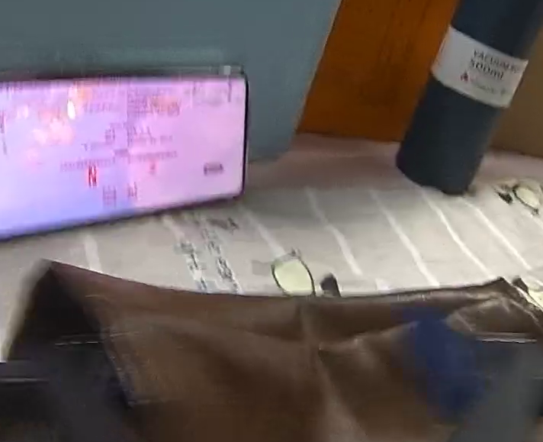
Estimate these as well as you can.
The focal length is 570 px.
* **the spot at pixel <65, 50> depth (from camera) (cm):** 23
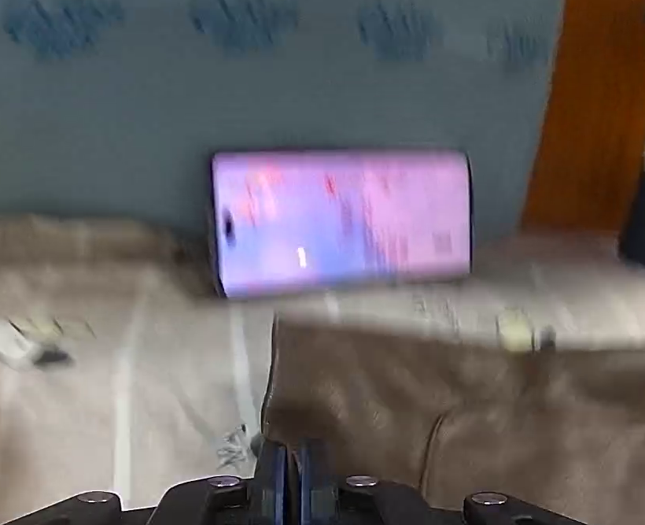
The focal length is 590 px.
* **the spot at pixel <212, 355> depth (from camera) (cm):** 23
